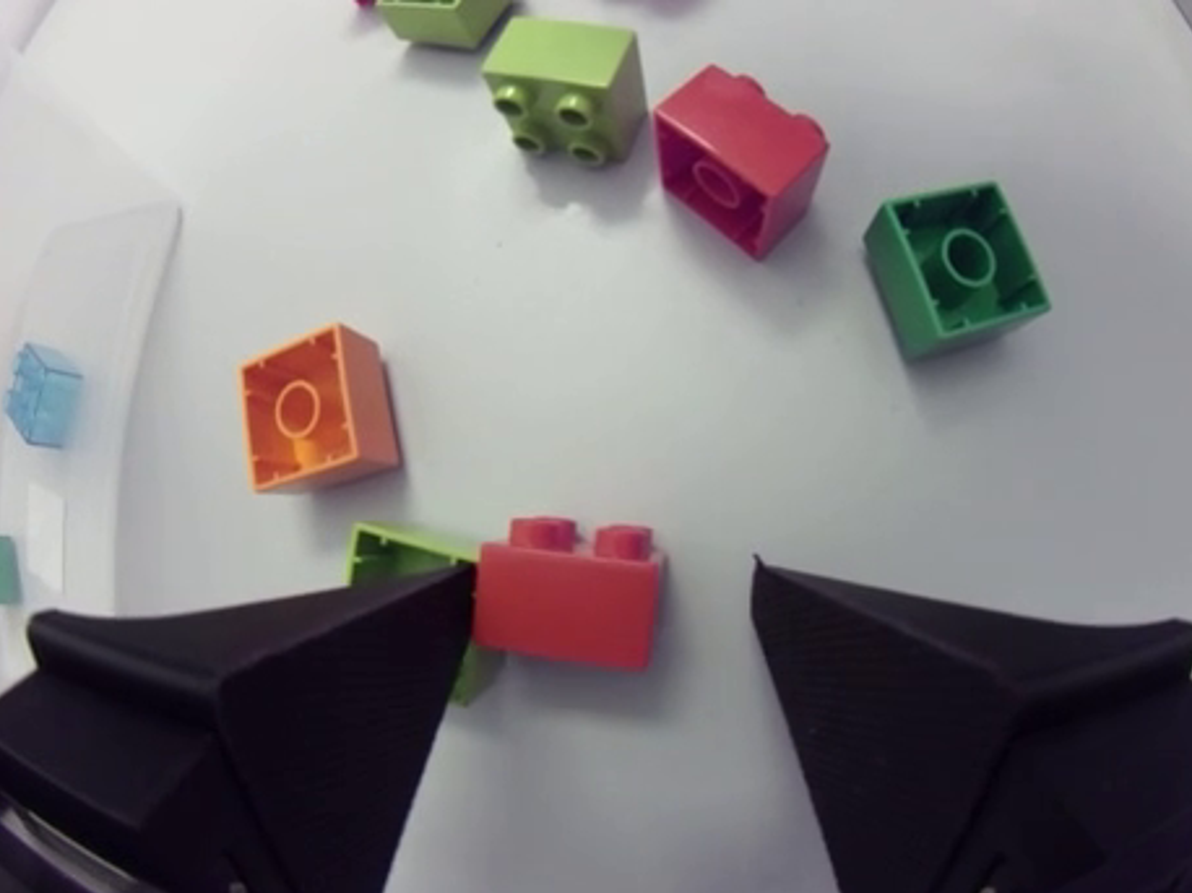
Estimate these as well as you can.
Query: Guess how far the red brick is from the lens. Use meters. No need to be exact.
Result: 0.10
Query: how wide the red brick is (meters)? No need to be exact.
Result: 0.03
